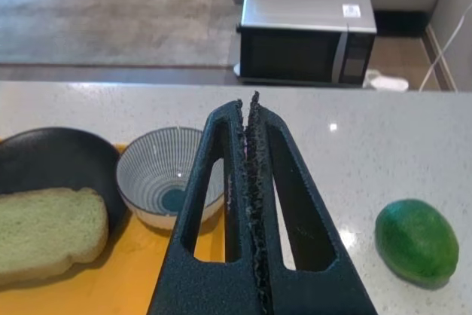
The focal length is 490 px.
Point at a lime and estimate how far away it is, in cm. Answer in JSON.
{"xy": [417, 243], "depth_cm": 42.2}
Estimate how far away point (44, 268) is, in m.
0.442
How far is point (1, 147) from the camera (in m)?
0.559
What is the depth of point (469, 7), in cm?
175.9
